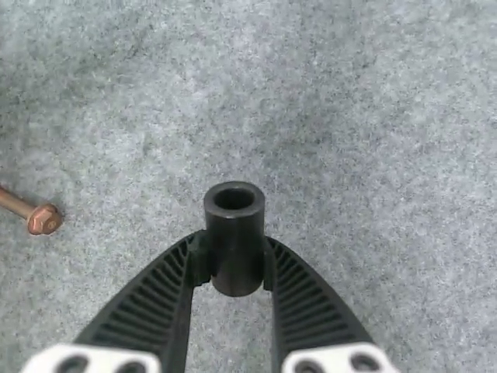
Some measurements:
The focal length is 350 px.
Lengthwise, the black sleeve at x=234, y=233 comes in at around 4.2 cm.
